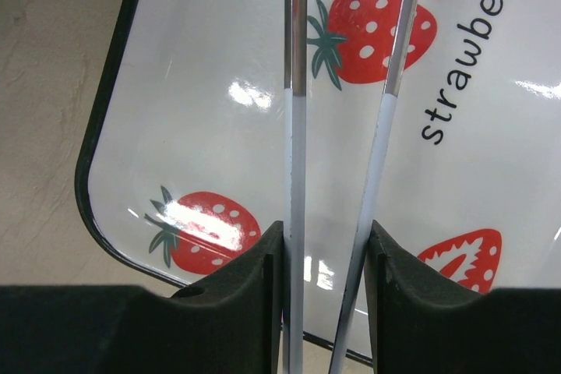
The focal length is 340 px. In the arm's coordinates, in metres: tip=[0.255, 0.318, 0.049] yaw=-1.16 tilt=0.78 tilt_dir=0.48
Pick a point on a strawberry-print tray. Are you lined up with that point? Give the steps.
Strawberry-print tray: at (516, 183)
Spot straight below the gripper: (331, 213)
Offset right in the picture ~ 0.098 m
Offset up in the picture ~ 0.016 m
Picture right, in the arm's axes = (cos(yaw), sin(yaw)) = (cos(-1.16), sin(-1.16)) = (0.399, -0.917)
Picture up, in the arm's axes = (-sin(yaw), cos(yaw)) = (0.917, 0.399)
Move = offset right * picture right + offset up * picture up = 0.098 * (0.399, -0.917) + 0.016 * (0.917, 0.399) = (0.054, -0.083) m
Goal = tip + move = (0.255, 0.318) + (0.054, -0.083) = (0.309, 0.235) m
Distance to move = sqrt(0.054**2 + (-0.083)**2) = 0.099 m
Lined up (within 0.02 m)? 0.099 >= 0.02, so no
